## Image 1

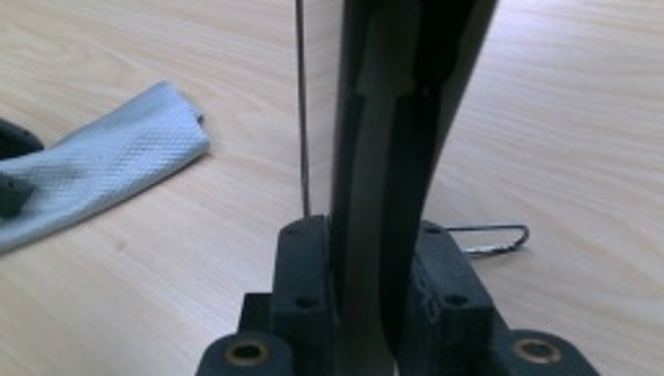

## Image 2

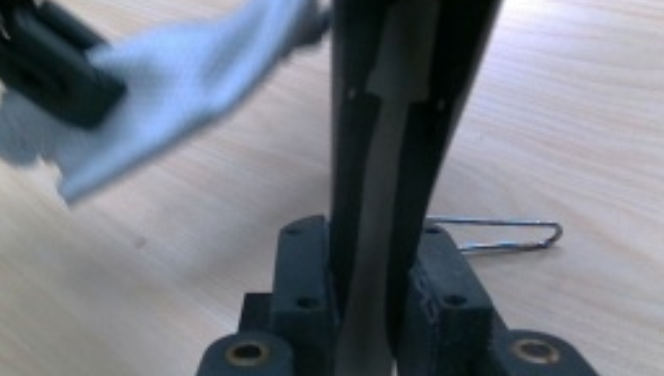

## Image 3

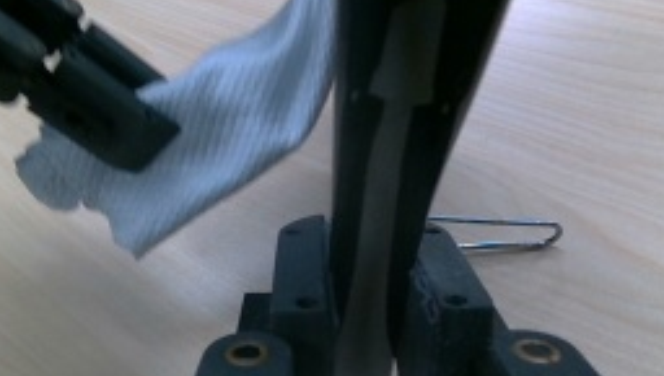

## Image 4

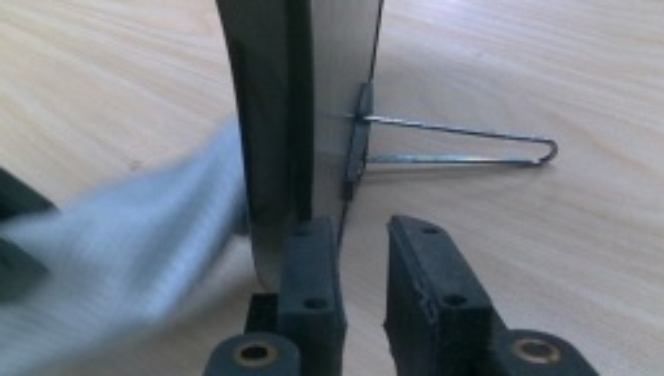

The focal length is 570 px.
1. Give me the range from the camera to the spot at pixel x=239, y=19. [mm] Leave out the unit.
71
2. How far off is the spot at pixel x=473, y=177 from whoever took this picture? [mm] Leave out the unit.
217
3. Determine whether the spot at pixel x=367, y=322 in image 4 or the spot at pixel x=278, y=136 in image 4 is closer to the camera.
spot at pixel x=278, y=136 in image 4
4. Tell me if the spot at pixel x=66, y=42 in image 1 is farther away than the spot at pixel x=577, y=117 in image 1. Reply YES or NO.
YES
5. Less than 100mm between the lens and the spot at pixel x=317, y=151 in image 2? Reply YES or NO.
NO
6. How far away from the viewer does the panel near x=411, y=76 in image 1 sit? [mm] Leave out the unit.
62
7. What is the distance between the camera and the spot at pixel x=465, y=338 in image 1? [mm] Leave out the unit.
75
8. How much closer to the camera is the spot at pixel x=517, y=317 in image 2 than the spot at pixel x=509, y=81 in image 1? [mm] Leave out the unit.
101
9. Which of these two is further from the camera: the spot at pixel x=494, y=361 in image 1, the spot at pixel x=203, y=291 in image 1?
spot at pixel x=203, y=291 in image 1
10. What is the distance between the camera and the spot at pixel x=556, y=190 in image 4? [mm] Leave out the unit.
207
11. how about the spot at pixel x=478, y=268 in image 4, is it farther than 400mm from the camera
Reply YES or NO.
NO
